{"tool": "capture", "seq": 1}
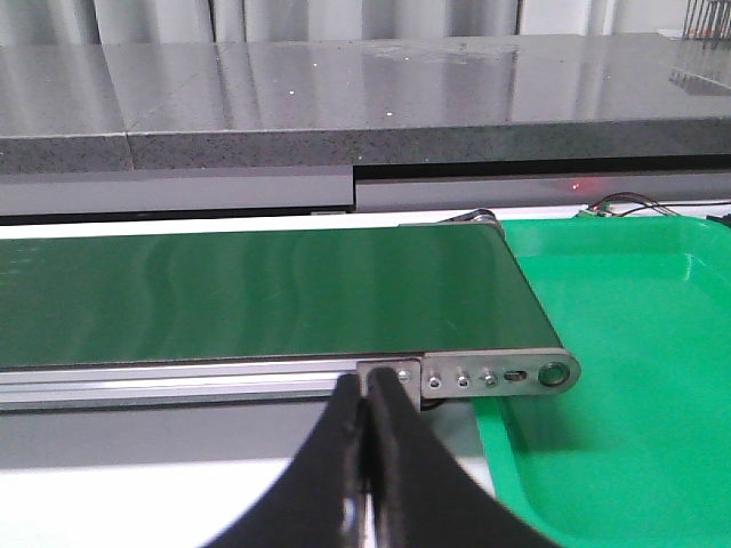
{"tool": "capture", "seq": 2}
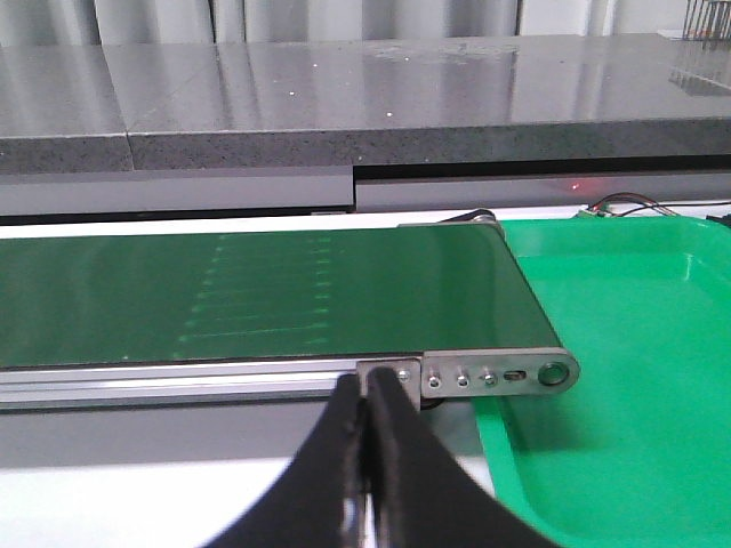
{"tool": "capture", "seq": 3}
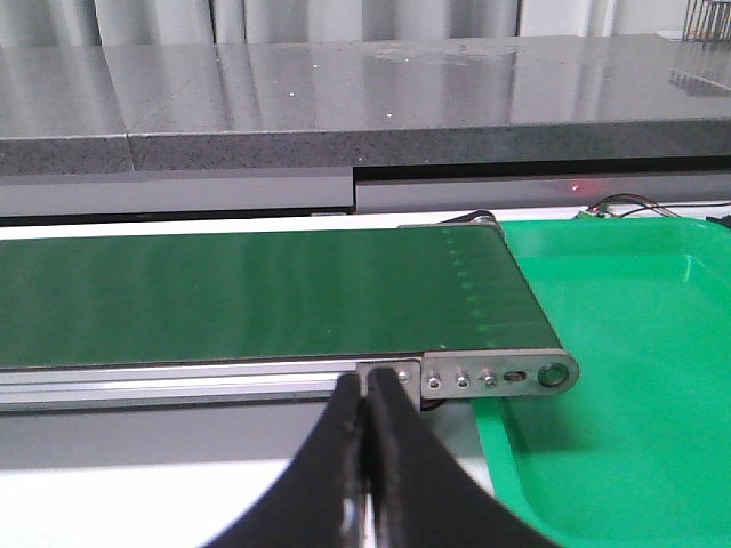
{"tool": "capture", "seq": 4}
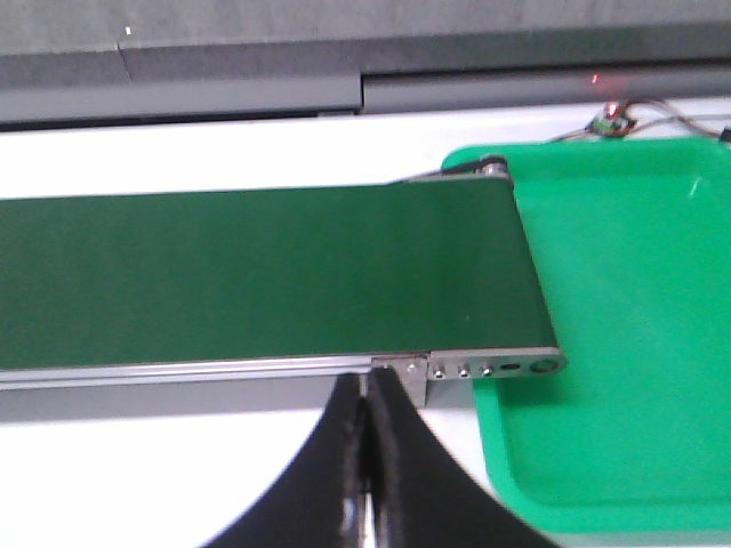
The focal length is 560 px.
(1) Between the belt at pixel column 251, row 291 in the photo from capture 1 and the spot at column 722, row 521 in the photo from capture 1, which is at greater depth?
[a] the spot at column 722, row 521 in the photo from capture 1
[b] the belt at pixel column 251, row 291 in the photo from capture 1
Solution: [b] the belt at pixel column 251, row 291 in the photo from capture 1
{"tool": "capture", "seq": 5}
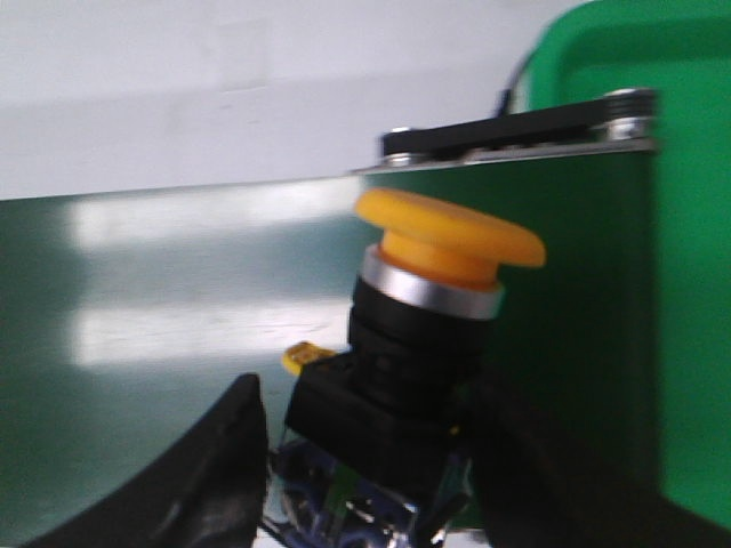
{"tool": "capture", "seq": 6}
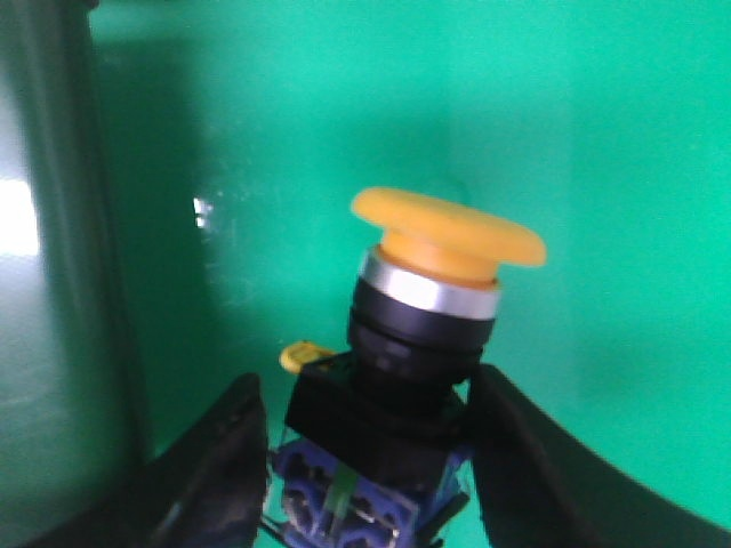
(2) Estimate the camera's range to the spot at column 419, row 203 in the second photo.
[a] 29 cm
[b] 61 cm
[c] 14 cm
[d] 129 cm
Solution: [b] 61 cm
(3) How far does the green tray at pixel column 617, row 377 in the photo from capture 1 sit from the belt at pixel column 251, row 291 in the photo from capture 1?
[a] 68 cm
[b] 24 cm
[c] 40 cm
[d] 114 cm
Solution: [b] 24 cm
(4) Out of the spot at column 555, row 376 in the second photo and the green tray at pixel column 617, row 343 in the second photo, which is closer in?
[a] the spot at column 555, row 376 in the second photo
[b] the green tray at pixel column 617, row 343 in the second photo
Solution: [a] the spot at column 555, row 376 in the second photo
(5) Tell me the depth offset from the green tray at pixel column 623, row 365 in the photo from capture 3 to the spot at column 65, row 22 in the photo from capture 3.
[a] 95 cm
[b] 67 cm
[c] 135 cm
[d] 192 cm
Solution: [b] 67 cm
